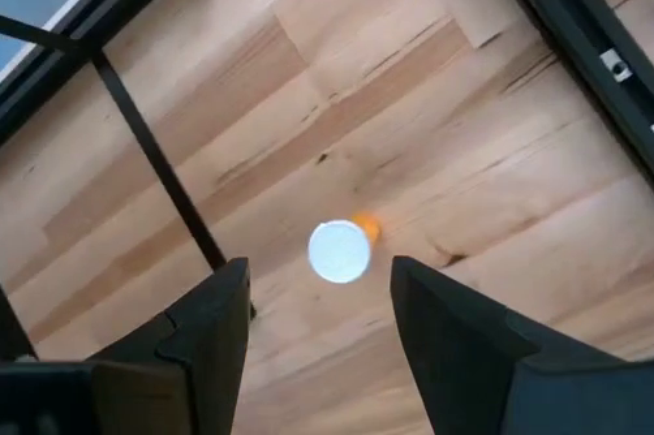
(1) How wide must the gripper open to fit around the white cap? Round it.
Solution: Approx. 3 centimeters
